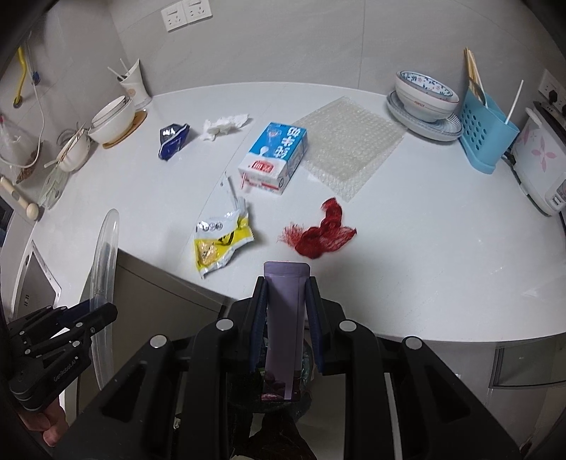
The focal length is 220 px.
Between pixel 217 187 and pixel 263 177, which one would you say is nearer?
pixel 263 177

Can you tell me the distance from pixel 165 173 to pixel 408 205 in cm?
42.4

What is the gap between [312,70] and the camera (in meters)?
0.446

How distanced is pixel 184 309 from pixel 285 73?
797 mm

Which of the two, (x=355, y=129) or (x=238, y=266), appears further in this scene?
(x=355, y=129)

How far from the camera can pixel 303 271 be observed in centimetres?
12.6

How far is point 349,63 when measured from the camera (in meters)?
0.401

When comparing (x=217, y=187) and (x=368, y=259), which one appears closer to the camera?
(x=368, y=259)

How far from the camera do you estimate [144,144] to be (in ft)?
1.418

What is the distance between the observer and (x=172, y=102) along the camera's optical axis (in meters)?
0.533

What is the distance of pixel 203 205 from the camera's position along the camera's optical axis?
31.5 centimetres

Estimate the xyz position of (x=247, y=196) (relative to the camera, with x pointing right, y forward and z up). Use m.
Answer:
(-0.060, 0.314, 0.051)

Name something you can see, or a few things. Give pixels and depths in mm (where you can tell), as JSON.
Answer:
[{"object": "red net", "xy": [319, 237]}, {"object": "milk carton", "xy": [274, 157], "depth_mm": 292}]

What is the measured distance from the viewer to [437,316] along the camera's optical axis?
0.209m

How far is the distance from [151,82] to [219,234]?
0.734 m

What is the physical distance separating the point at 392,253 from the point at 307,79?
0.490 m

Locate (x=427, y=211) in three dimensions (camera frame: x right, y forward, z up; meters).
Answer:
(0.209, 0.279, 0.031)

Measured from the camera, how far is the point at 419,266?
0.795 ft
